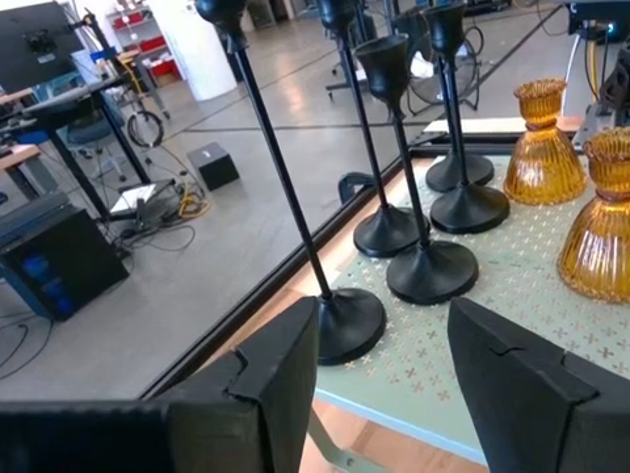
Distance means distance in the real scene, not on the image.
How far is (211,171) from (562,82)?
330.0 centimetres

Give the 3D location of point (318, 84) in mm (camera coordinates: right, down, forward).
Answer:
(44, -1714, 4827)

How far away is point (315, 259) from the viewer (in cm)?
27.3

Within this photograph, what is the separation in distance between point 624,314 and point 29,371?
2691 millimetres

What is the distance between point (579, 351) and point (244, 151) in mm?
3969

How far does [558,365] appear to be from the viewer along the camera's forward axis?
6.6 cm

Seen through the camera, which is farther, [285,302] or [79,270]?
[79,270]

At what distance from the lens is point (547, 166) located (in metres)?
0.344

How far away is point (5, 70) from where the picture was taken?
2651 millimetres

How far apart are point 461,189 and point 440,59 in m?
0.113

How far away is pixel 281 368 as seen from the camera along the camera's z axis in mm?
69

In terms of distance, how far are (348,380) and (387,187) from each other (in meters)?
0.521

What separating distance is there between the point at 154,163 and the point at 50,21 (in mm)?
1368

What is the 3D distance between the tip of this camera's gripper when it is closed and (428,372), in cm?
15.5

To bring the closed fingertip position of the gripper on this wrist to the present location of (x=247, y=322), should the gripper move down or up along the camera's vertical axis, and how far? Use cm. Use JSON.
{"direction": "down", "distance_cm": 9.3}

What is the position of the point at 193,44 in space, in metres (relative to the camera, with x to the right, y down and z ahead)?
(-1.415, -2.255, 5.094)

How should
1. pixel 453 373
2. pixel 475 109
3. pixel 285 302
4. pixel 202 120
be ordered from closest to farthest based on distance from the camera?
pixel 453 373 → pixel 285 302 → pixel 475 109 → pixel 202 120

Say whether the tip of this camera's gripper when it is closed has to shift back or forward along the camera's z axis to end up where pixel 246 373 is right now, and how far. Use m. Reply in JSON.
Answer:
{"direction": "back", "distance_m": 0.042}

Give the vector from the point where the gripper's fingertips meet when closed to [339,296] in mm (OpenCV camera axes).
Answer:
(-1, 22, 190)

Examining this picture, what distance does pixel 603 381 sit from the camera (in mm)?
60

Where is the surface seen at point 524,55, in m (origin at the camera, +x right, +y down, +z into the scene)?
(1.966, -1.696, 3.846)

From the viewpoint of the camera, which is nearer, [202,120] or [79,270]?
[79,270]

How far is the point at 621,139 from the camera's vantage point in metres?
0.232

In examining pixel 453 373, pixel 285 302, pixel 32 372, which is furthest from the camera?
pixel 32 372

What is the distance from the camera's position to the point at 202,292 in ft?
7.772

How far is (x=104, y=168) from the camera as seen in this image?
3.719m
